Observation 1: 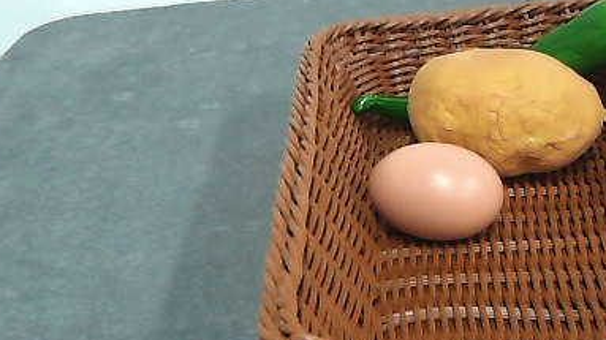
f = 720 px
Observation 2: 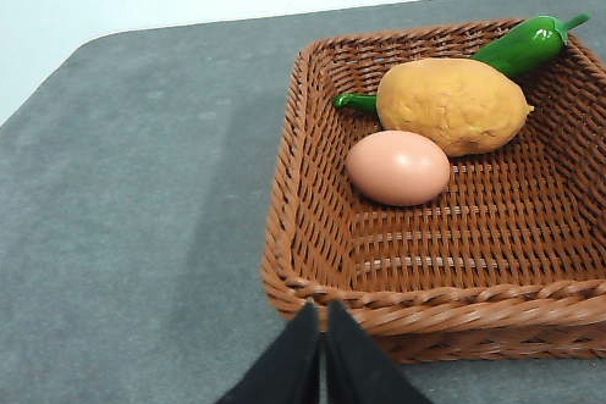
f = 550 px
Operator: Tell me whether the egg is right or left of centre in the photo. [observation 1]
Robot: Right.
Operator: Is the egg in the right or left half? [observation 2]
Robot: Right.
